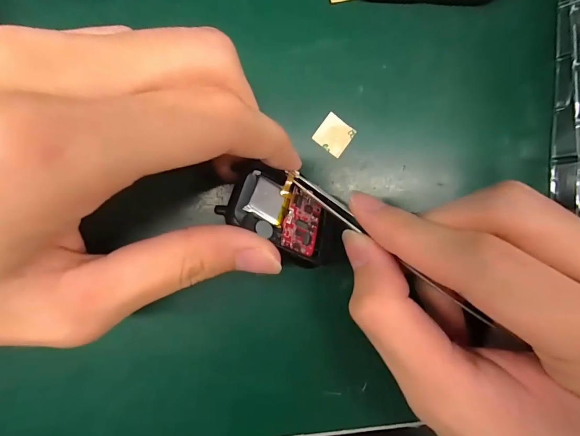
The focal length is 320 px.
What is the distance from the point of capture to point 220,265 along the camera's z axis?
0.352 ft

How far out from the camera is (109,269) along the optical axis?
96mm

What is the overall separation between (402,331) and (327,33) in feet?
0.42

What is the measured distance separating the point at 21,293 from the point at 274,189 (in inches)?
3.37

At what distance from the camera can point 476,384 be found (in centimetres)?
10.1

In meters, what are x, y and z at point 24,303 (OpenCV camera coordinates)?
(-0.071, 0.023, 0.086)

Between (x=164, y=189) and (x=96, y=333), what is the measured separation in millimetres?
66

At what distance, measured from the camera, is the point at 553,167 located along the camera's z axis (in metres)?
0.16

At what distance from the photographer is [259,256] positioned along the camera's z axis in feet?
0.36

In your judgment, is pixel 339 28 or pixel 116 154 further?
pixel 339 28

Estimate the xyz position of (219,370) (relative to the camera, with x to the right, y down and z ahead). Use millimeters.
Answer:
(-32, 70, 149)

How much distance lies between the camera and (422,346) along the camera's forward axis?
0.349ft

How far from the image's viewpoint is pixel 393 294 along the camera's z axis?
111mm

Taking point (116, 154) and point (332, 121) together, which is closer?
point (116, 154)

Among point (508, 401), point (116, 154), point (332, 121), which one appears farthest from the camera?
point (332, 121)

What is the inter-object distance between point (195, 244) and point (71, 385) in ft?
0.30

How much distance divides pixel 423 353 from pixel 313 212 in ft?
0.21

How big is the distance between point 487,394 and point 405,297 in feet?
0.12

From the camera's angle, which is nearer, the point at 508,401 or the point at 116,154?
the point at 116,154

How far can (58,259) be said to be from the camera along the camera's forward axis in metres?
0.09

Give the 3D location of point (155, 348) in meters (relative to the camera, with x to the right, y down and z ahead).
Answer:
(-0.058, 0.057, 0.140)

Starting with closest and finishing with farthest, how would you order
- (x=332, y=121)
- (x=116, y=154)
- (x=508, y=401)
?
(x=116, y=154) < (x=508, y=401) < (x=332, y=121)

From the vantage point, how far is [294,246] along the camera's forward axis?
0.411 feet
